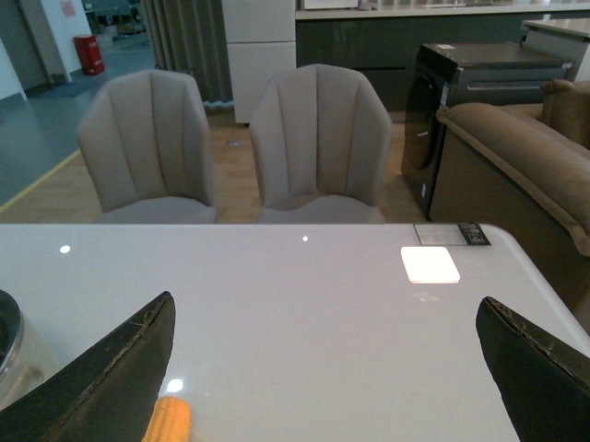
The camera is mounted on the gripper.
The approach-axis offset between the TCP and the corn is 5.6 inches.
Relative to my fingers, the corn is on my left.
